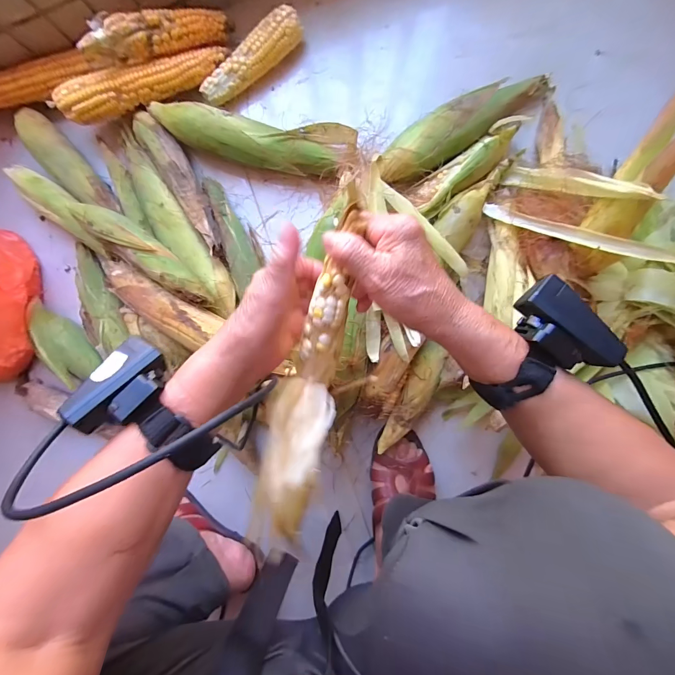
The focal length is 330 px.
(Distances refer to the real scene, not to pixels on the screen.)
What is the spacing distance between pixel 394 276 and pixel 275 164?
29.5 centimetres

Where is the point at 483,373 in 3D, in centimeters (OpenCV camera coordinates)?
(10.4, 2.6, 23.8)

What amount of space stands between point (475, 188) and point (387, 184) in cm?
11.4

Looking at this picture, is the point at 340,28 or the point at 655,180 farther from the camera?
the point at 340,28

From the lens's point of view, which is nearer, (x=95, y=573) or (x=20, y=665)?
(x=20, y=665)

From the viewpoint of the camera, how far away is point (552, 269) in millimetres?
378

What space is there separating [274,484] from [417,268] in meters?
0.213

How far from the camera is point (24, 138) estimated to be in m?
0.430

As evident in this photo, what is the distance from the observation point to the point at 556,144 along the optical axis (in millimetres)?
410

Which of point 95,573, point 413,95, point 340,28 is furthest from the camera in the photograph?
point 413,95

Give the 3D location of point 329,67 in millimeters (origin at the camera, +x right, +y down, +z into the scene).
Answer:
(-20, -703, 868)

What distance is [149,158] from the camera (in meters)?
0.433

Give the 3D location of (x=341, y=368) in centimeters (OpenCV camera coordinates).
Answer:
(0.5, 3.8, 40.8)

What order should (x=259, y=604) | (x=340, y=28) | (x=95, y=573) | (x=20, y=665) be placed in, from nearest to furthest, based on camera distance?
(x=20, y=665) < (x=95, y=573) < (x=259, y=604) < (x=340, y=28)

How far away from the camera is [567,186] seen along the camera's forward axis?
0.359 metres

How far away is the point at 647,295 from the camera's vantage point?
35.9 cm

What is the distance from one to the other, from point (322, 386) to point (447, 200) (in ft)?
0.954

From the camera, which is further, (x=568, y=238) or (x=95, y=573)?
(x=568, y=238)

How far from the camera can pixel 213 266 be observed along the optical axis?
1.424 ft

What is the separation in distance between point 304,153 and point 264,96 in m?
0.114

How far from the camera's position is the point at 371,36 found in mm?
827

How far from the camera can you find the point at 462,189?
0.427 meters

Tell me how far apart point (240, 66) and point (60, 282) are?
0.391 m
